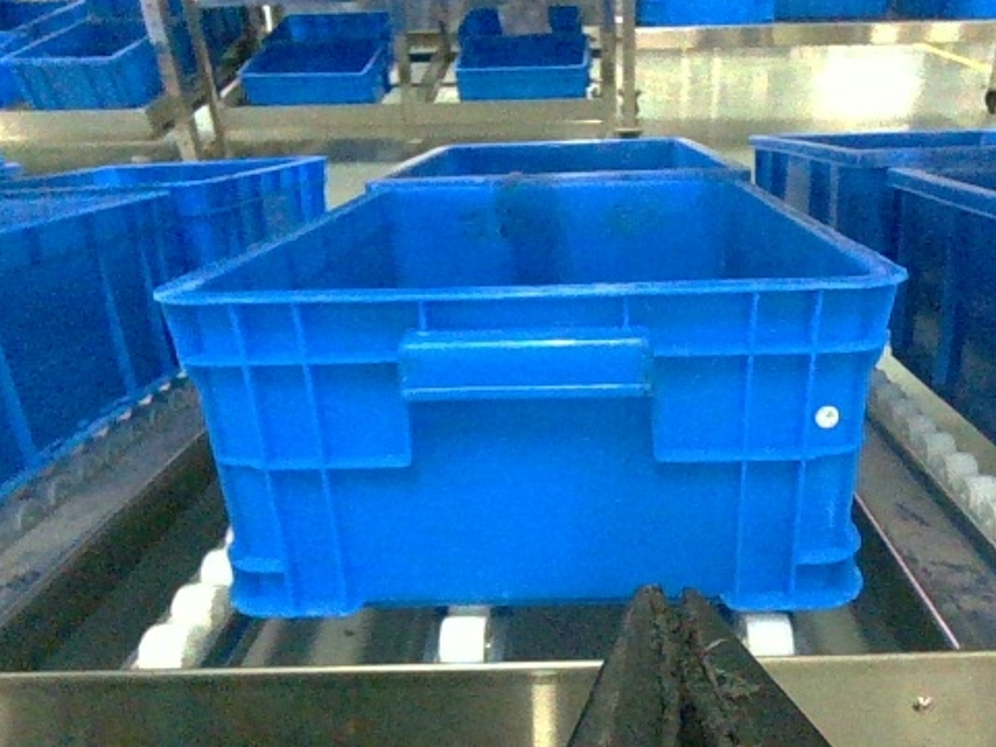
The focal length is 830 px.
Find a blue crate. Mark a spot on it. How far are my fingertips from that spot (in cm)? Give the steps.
Where the fingertips would meet: at (655, 622), depth ≈ 10.1 cm
Blue crate: at (532, 413), depth ≈ 36.0 cm
Ahead = object depth − fingertip depth = 36.0 − 10.1 = 25.9 cm
Right of the fingertips ≈ -3.0 cm
Down from the fingertips ≈ -3.2 cm
Distance = √(ahead² + right² + down²) = √(25.9² + (-3.0)² + (-3.2)²) = 26.3 cm
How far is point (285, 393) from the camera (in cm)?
35.8
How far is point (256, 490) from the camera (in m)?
0.380
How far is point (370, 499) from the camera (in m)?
0.381
